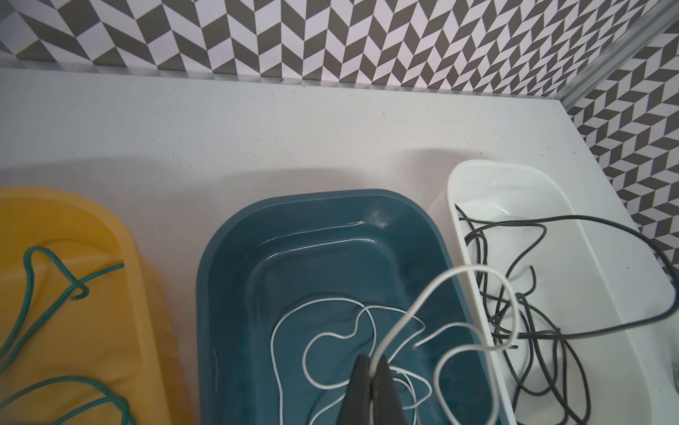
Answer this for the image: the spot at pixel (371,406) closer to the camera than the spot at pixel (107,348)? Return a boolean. True
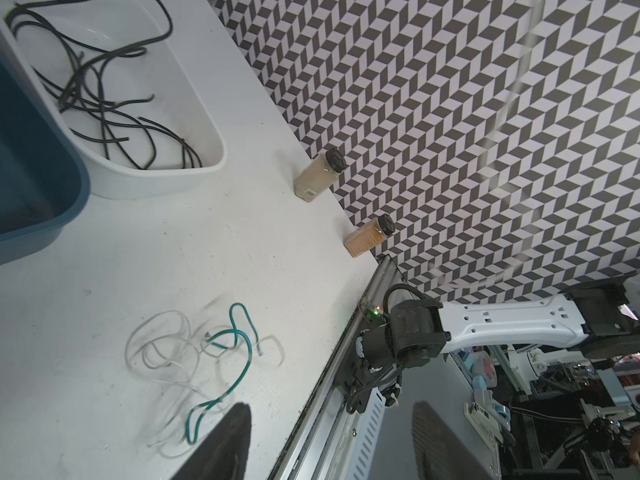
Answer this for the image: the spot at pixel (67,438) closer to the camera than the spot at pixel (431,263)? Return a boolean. True
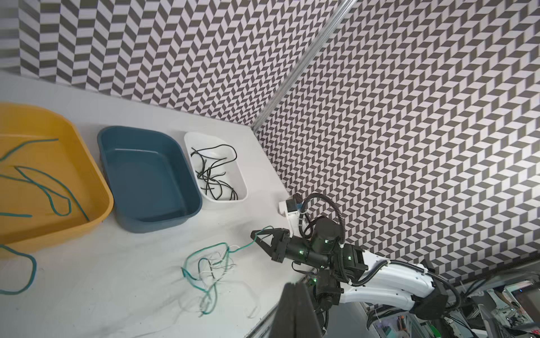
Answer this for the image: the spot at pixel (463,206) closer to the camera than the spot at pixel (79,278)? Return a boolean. False
